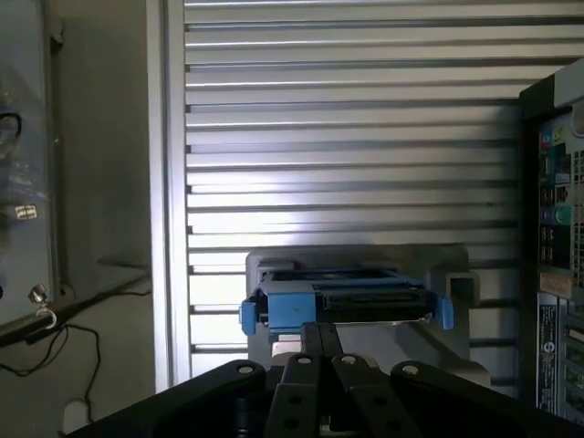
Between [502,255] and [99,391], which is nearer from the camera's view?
[502,255]

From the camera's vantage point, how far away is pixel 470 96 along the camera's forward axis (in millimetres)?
347

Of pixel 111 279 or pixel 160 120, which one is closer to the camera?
pixel 160 120

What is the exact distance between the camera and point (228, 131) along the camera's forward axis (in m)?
0.353

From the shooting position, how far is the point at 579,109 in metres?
0.284

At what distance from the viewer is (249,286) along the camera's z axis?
34.8cm

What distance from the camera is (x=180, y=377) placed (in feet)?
1.167

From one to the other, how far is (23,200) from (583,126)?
126.1 cm

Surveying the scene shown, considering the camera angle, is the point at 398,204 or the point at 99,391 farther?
the point at 99,391

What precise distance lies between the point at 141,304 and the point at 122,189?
1.270ft

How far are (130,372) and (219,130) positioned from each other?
44.60 inches

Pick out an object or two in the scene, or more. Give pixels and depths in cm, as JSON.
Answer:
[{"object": "disk", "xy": [342, 306], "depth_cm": 19.9}]

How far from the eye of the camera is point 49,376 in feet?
3.959

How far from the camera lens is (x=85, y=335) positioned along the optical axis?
1198mm

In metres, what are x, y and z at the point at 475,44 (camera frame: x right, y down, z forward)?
(0.180, -0.175, 0.346)

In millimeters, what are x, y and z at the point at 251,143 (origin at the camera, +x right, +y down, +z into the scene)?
(-39, -78, 354)

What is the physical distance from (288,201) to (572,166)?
0.243 m

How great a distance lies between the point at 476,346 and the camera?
354 mm
